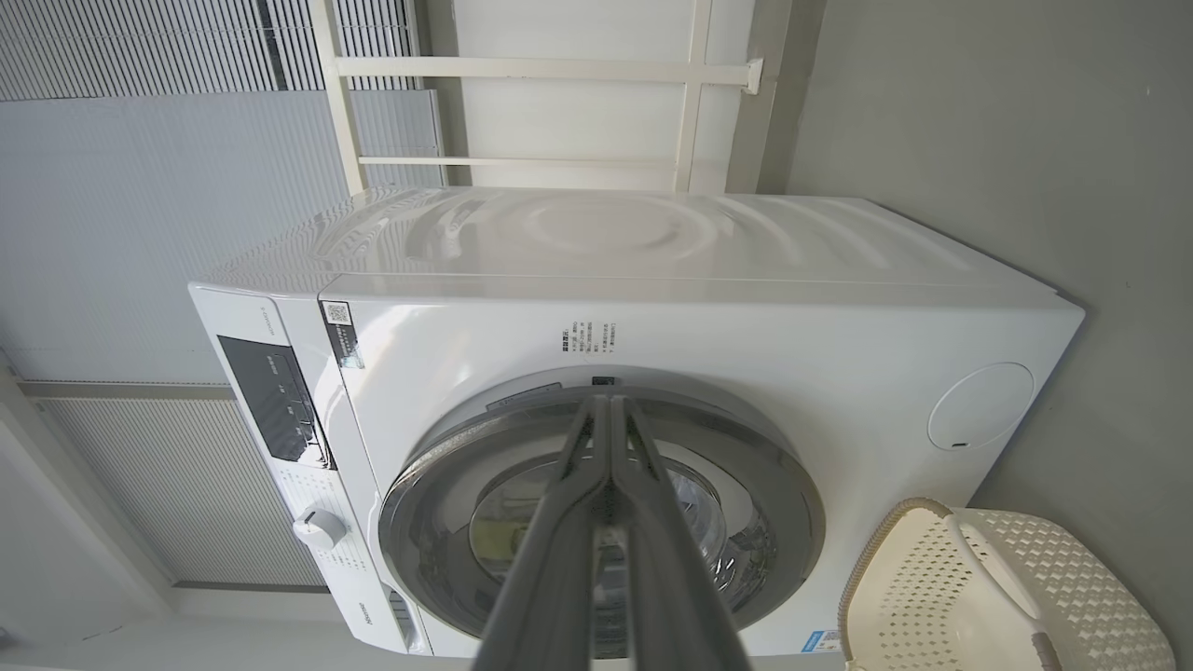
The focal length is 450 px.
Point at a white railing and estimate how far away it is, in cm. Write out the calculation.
Pixel: (693, 73)
Edges: (328, 96), (700, 96)
Size in the image = 700 − 328 = 372 px
Real size ≈ 75.2 cm
Depth = focal length × real size / size in the image = 450 × 75.2 / 372 = 91.0 cm
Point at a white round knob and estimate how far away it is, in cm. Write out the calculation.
Pixel: (321, 529)
Edges: (302, 514), (335, 544)
Size in the image = √((335 − 302)² + (544 − 514)²) = 45 px
Real size ≈ 4.9 cm
Depth = focal length × real size / size in the image = 450 × 4.9 / 45 = 49.0 cm
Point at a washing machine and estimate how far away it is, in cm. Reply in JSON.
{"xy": [830, 350], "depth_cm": 39.8}
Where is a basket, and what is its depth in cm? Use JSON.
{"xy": [942, 565], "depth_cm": 49.6}
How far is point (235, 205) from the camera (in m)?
1.079
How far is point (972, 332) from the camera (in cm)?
39.3
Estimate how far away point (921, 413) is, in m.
0.434
